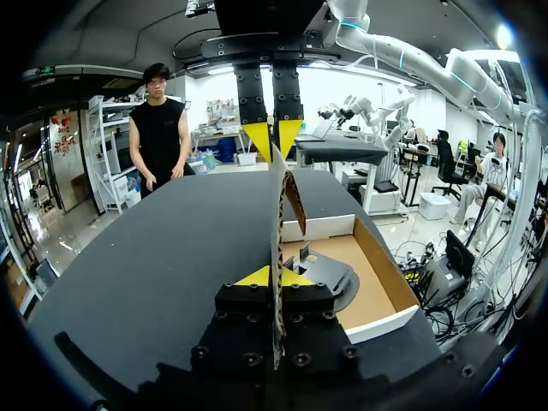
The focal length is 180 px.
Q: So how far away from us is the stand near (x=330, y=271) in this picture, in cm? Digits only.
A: 20.4
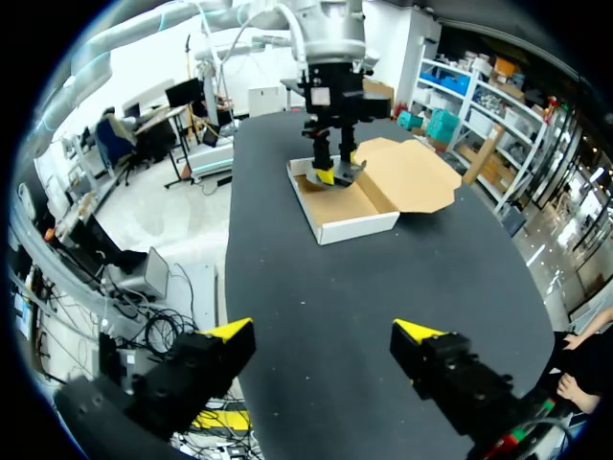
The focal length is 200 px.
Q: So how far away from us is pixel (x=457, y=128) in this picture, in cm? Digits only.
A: 198.9
